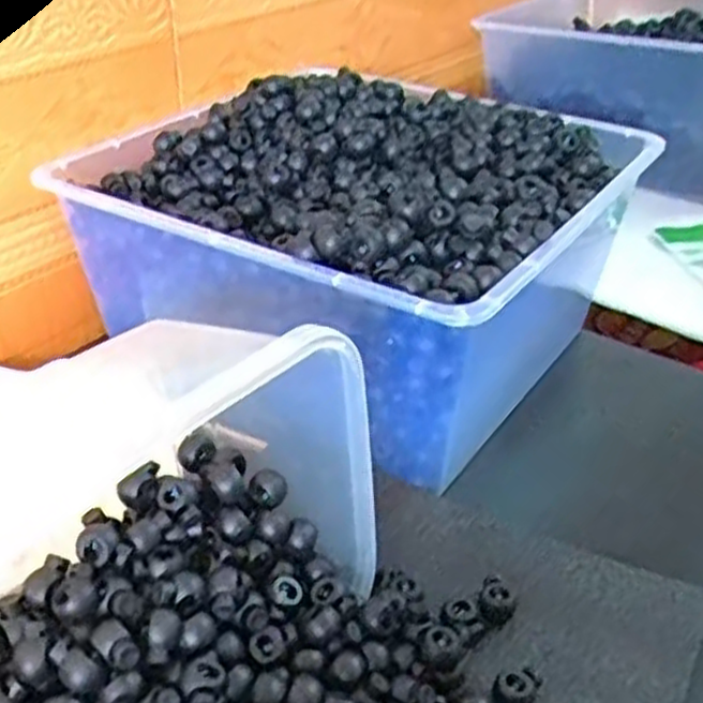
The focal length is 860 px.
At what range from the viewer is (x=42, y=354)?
1.891 feet

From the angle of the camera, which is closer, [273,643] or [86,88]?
[273,643]

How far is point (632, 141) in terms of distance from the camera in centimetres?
58.5

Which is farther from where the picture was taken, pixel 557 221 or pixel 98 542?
pixel 557 221

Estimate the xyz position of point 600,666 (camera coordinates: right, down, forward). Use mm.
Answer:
(112, 141, 384)

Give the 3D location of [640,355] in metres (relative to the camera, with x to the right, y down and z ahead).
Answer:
(0.206, 0.003, 0.615)

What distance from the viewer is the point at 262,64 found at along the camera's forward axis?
662 mm

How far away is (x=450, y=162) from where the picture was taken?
553mm

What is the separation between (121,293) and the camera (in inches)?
20.65

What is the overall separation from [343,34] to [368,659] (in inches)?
21.82

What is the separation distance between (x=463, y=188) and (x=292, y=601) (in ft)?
0.805

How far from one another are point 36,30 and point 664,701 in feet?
1.585

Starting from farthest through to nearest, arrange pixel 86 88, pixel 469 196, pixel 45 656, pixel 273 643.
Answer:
pixel 86 88 → pixel 469 196 → pixel 273 643 → pixel 45 656

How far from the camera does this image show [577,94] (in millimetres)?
803

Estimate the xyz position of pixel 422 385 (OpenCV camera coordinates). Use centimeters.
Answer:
(3.6, 1.7, 43.0)

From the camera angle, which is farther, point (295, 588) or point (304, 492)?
point (304, 492)

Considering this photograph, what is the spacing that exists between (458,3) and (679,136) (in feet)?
0.865

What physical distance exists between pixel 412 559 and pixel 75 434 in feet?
0.581

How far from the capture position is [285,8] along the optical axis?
0.667 metres

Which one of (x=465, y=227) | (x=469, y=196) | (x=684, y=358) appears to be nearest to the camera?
(x=465, y=227)

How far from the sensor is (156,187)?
0.547m

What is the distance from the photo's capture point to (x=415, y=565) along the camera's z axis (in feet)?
1.379

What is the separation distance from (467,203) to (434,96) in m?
0.176
